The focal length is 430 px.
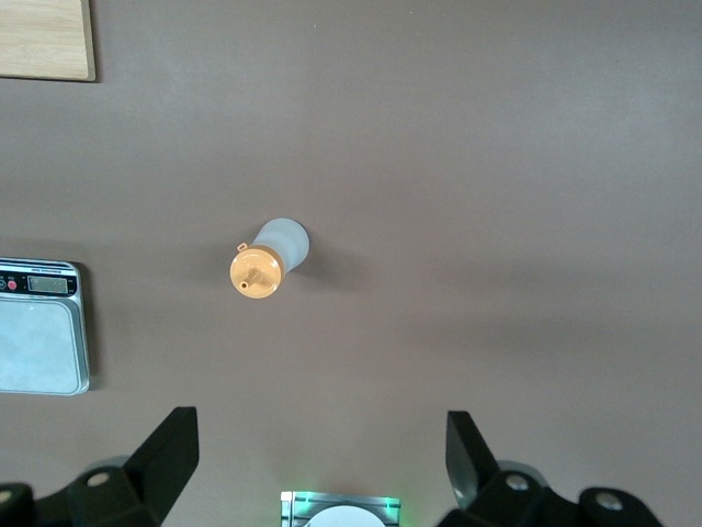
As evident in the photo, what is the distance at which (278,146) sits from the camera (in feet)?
1.817

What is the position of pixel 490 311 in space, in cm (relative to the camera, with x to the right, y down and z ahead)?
(19.5, 6.5, 60.4)

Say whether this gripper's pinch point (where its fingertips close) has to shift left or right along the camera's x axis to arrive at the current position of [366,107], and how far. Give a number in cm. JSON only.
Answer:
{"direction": "right", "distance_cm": 2.7}

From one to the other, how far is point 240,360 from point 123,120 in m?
0.367

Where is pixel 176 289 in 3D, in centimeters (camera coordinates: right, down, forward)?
(-25.6, 3.4, 60.8)

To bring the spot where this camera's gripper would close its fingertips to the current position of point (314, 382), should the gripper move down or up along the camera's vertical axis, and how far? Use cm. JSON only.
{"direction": "down", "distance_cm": 11.7}

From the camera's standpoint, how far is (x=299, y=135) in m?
0.550

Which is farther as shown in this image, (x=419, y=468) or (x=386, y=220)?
(x=419, y=468)

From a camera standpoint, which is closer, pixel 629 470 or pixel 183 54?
pixel 183 54

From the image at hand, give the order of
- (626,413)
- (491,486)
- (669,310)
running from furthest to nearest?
1. (626,413)
2. (669,310)
3. (491,486)

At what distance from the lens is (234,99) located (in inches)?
21.29

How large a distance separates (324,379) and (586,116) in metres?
0.506

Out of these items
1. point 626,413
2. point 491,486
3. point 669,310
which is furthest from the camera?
point 626,413

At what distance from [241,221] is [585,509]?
0.540 m

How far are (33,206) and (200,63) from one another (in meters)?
0.309

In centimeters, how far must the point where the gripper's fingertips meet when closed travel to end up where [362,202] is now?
43.1

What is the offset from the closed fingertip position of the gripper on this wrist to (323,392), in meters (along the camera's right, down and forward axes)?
(-0.036, 0.133, 0.480)

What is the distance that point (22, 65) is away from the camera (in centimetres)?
52.2

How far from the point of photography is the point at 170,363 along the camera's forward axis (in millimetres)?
639

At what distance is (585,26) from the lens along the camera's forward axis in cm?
50.8

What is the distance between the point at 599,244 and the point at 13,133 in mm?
800

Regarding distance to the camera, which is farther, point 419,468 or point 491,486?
point 419,468

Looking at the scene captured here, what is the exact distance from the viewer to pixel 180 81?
0.537 m

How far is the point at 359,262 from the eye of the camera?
23.27 inches

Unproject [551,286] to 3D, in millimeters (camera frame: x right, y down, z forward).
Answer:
(276, 29, 592)

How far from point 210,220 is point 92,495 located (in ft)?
1.687

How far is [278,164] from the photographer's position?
56.0 centimetres
